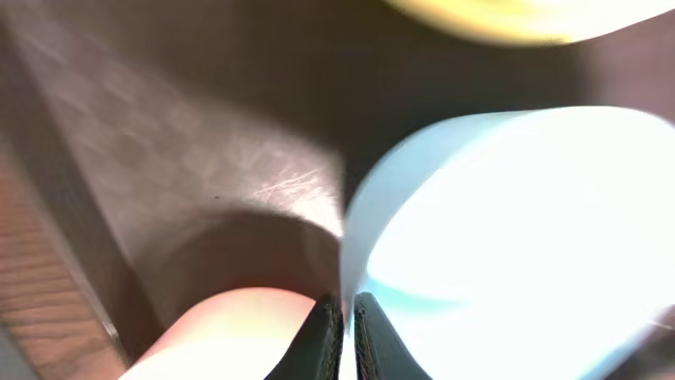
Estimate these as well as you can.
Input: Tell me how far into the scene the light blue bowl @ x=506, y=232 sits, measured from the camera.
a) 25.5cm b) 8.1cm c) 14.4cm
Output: c
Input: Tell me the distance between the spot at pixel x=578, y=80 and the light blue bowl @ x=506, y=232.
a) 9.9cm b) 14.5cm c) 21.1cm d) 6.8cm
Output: d
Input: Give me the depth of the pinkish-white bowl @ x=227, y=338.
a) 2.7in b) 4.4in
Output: b
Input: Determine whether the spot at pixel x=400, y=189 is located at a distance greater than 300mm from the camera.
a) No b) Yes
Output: a
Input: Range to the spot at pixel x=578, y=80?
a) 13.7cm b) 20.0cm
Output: a
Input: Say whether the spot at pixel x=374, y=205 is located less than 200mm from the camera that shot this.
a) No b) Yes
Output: b
